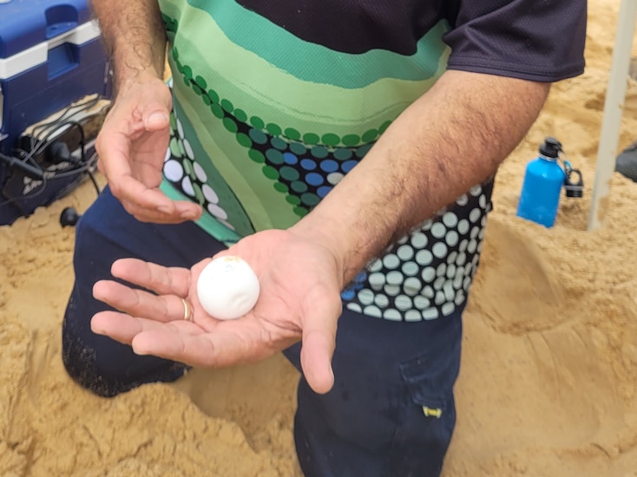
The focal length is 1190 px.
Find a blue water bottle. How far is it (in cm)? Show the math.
Pixel: (542, 185)
Endpoints: (535, 222), (552, 137)
Size in the image = sqrt((552 - 535)**2 + (222 - 137)**2) = 87 px
Physical size ~ 18.0 cm
Distance = focal length * physical size / size in the image = 1190 * 18.0 / 87 = 246.2 cm
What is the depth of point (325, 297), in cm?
134.2
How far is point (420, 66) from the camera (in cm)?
166.8
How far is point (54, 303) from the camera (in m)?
2.269
